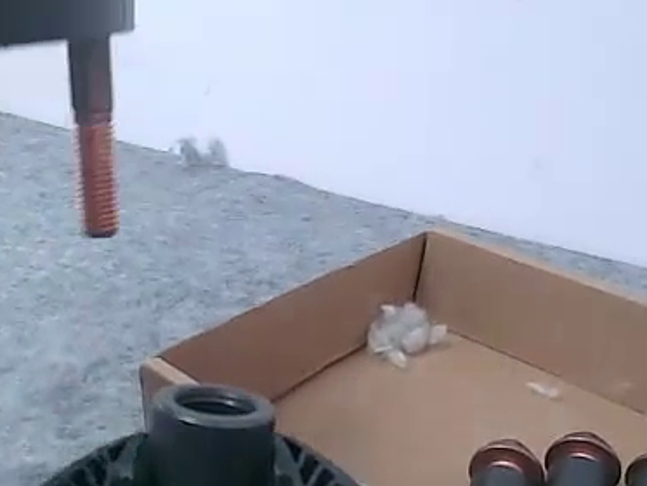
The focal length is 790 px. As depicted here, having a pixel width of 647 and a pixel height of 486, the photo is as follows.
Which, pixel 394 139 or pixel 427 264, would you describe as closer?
pixel 427 264

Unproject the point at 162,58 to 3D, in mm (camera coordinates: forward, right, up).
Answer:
(539, -111, 127)

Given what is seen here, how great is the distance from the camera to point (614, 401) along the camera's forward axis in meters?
0.30

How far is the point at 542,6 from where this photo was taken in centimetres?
41.5

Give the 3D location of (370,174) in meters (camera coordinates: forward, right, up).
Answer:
(0.495, 0.028, 0.042)

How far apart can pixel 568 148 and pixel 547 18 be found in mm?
67

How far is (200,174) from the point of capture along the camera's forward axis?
52.3 centimetres

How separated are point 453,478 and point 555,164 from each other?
23.4cm

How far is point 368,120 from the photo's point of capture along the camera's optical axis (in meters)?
0.48

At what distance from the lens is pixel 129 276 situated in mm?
375

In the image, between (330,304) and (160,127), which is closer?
(330,304)

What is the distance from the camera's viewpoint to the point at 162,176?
517 mm

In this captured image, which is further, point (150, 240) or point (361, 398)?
point (150, 240)

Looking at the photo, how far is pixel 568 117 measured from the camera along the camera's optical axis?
430mm

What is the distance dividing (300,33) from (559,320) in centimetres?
25.6

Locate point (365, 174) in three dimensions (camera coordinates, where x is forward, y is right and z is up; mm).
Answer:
(497, 25, 42)

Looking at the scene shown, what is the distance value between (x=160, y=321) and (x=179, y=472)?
232 millimetres

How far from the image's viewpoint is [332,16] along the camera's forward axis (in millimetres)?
470

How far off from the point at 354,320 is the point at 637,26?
0.21 meters

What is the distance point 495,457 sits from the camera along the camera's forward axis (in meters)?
0.23

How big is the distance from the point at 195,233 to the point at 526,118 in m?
0.19
